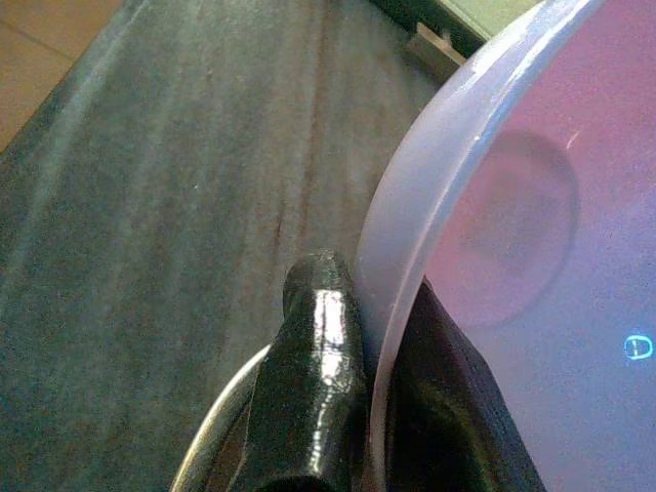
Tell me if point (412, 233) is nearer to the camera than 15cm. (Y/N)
Y
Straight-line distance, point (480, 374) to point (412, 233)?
2.3cm
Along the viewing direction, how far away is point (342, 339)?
6.3cm
